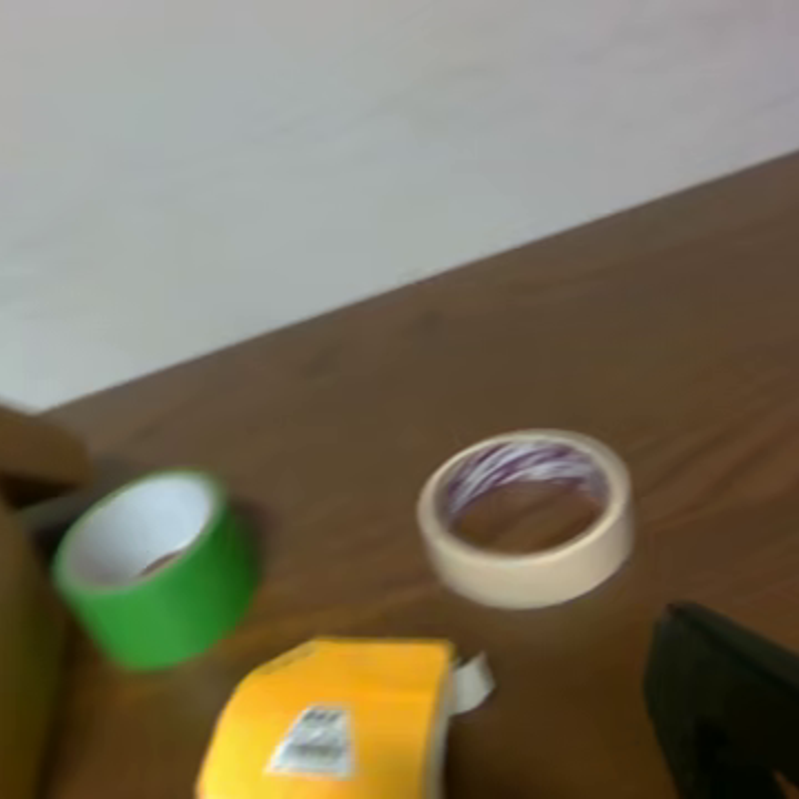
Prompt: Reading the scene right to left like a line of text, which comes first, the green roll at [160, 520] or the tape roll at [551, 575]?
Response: the tape roll

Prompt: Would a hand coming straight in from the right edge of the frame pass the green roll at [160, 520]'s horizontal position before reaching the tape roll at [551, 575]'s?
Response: no

